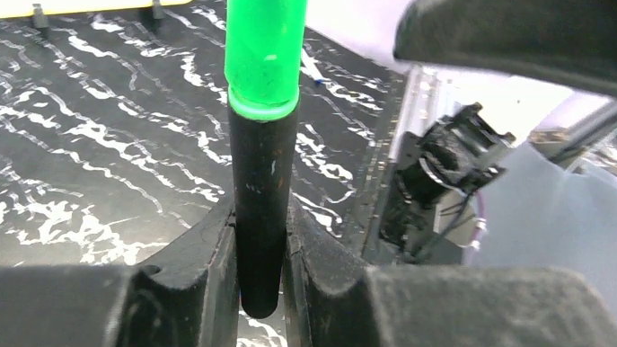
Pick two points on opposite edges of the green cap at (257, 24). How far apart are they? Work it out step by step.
Actual size ≈ 1.4 cm
Opposite edges: (227, 22), (303, 28)
Size in pixels = √((303 − 227)² + (28 − 22)²) = 76 px
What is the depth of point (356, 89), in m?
0.630
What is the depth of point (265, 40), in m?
0.071
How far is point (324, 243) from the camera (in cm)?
9.4
